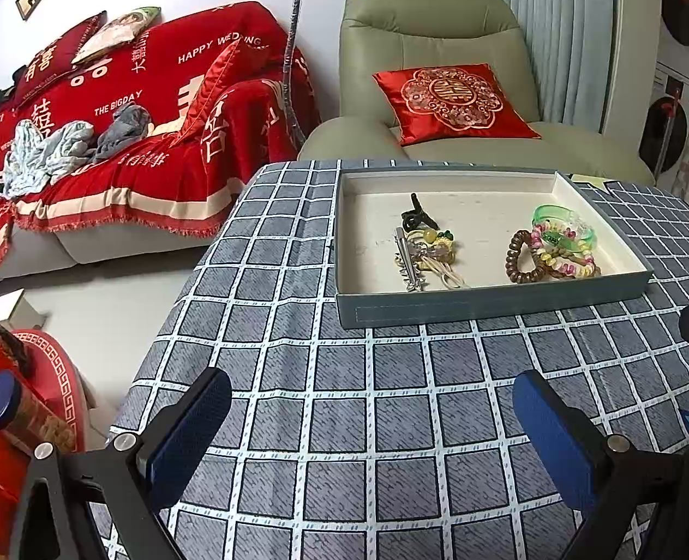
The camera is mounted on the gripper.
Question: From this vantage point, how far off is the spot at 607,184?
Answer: 409 millimetres

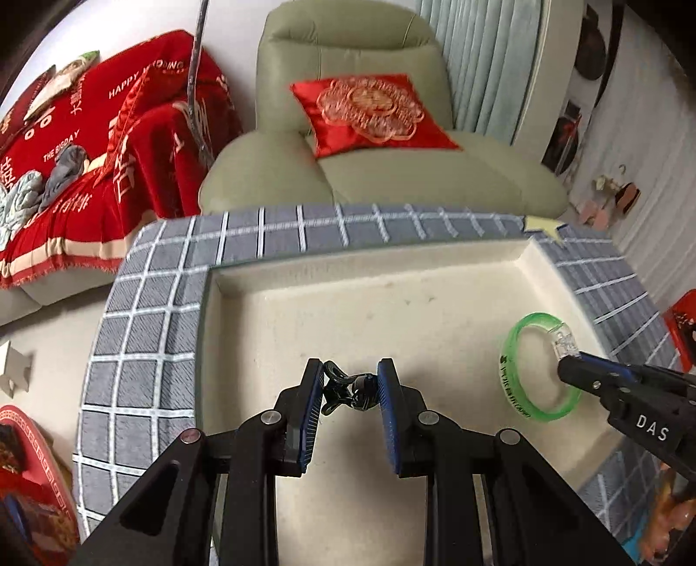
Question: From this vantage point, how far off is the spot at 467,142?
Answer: 710 millimetres

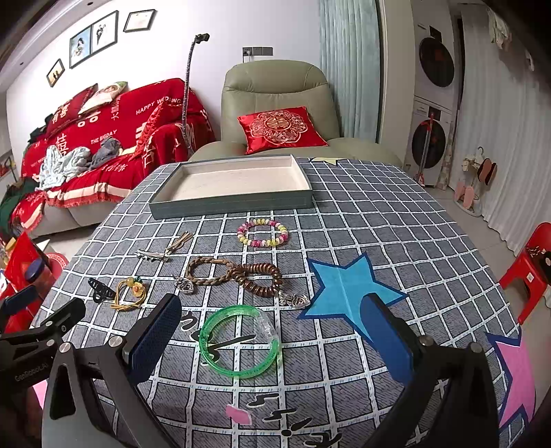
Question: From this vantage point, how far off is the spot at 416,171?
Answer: 1525 millimetres

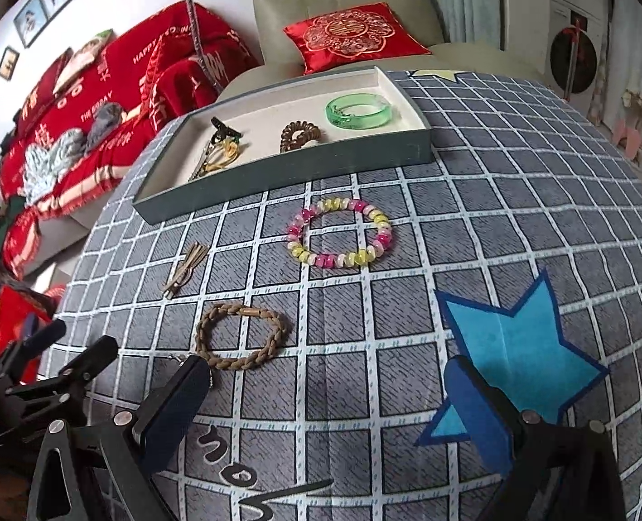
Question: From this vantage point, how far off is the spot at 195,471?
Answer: 118 millimetres

